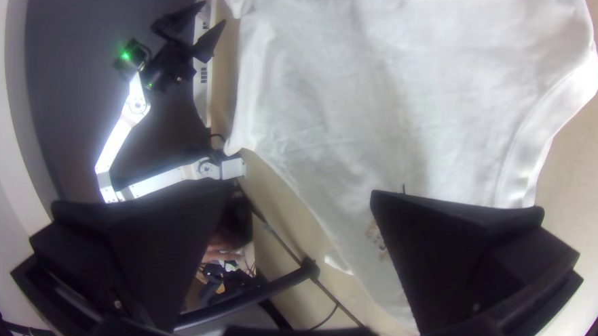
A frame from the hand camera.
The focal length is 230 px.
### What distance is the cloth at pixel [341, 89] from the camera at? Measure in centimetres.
approximately 25.5 cm

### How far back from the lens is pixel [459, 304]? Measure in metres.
approximately 0.048 m

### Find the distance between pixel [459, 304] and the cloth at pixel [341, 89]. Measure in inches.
approximately 9.7 in

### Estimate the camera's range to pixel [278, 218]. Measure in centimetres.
approximately 50.2 cm

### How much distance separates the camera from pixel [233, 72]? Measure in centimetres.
approximately 53.7 cm

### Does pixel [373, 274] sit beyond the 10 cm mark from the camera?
yes

